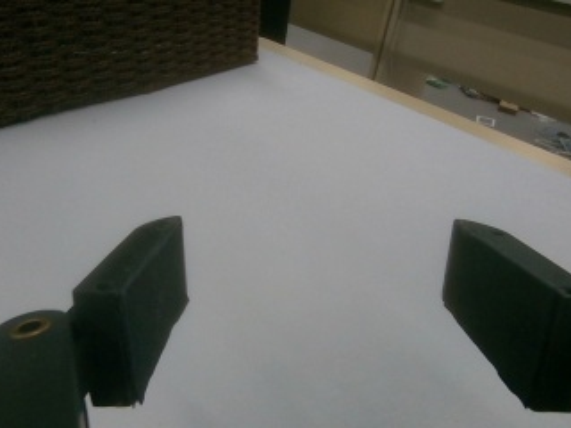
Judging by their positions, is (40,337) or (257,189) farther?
(257,189)

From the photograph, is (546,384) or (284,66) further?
(284,66)

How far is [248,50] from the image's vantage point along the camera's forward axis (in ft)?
1.736

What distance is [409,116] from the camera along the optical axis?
46.5 cm

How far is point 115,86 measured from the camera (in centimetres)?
40.9

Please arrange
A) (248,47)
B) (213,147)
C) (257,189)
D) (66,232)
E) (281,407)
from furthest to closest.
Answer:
(248,47) > (213,147) > (257,189) > (66,232) > (281,407)

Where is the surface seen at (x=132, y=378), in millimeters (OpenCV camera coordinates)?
(-28, 30, 71)

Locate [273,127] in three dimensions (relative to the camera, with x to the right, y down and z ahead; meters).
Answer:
(-0.012, -0.091, 0.408)

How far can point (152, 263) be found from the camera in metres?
0.079

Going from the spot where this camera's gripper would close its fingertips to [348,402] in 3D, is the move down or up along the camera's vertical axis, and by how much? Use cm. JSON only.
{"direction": "down", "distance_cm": 8.7}

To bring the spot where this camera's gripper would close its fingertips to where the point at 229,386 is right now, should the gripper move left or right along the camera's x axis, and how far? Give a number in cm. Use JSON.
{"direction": "left", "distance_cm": 3.5}

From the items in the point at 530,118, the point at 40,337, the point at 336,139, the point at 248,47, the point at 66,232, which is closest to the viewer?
the point at 40,337

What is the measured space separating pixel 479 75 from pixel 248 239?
5.192 feet

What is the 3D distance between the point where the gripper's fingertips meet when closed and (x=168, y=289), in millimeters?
43

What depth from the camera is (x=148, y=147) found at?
0.354 meters

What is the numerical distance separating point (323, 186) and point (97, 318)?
0.279 m

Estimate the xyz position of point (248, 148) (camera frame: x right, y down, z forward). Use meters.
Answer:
(-0.035, -0.062, 0.369)

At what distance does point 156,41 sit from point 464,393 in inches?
16.80

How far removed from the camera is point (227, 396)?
0.188 metres

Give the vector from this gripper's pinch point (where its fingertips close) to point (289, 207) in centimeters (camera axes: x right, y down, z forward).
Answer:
(-0.4, -1.1, 19.4)

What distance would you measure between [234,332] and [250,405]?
0.136 feet

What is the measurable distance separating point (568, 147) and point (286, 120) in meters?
2.100

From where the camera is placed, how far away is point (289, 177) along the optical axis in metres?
0.339

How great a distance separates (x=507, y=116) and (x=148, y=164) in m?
2.284

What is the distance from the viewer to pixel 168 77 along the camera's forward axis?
0.451 metres

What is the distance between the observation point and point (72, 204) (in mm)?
283

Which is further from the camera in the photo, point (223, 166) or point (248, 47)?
point (248, 47)
